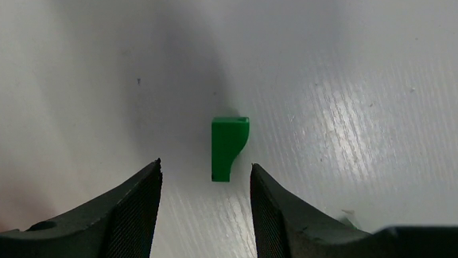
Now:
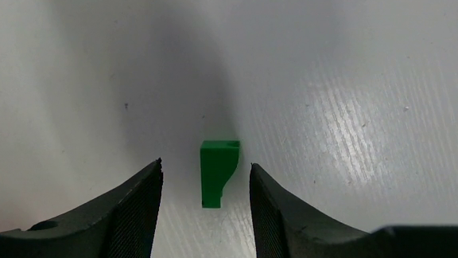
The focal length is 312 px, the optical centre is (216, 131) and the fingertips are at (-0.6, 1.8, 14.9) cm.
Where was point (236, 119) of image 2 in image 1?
[244, 99]
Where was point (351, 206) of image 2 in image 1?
[355, 185]
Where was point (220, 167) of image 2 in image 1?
[230, 141]
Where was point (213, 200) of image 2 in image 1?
[222, 174]
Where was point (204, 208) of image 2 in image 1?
[214, 181]
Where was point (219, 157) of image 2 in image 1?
[230, 132]
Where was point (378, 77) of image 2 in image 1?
[384, 59]
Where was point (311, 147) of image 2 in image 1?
[318, 125]
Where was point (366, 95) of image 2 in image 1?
[373, 76]
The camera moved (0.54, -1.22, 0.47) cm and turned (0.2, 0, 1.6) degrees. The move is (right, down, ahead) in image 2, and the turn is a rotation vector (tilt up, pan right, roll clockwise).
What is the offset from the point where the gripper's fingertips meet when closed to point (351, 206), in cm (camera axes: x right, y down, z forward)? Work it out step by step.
Same point in image 1: (355, 185)
Lens distortion: small
Without the rotation = (355, 185) rotated by (-0.2, 0, -1.6) degrees = (357, 182)
Shift in y = 182 - 206 = -24 px
Pixels from centre = 182 - 131 = 51 px
Depth = (focal length × move down - pixels from centre × move ahead) / shift = (312 × (-1.22) - 51 × 0.47) / (-24) = (-380.64 - 23.97) / (-24) = -404.61 / (-24) = 16.9 cm
Right of the camera = (x - centre x) × depth / focal length = (351 - 216) × 16.9 / 312 = 7.3 cm
Down from the camera = (y - centre y) × depth / focal length = (206 - 131) × 16.9 / 312 = 4.1 cm
Offset = (right, down, depth) - fingertips = (7.3, 4.1, 16.9) - (-0.6, 1.8, 14.9) = (7.9, 2.3, 2.0) cm
Between the fingers? no
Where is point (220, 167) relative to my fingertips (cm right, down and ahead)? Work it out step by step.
Same point in image 1: (230, 141)
Lens distortion: small
Without the rotation = (230, 141) rotated by (-0.2, 0, -1.6) degrees = (230, 142)
Shift in y = 142 - 167 = -25 px
Pixels from centre = 142 - 131 = 11 px
Depth = (focal length × move down - pixels from centre × move ahead) / shift = (312 × (-1.22) - 11 × 0.47) / (-25) = (-380.64 - 5.17) / (-25) = -385.81 / (-25) = 15.4 cm
Right of the camera = (x - centre x) × depth / focal length = (220 - 216) × 15.4 / 312 = 0.2 cm
Down from the camera = (y - centre y) × depth / focal length = (167 - 131) × 15.4 / 312 = 1.8 cm
Offset = (right, down, depth) - fingertips = (0.2, 1.8, 15.4) - (-0.6, 1.8, 14.9) = (0.8, 0.0, 0.5) cm
Between the fingers? yes
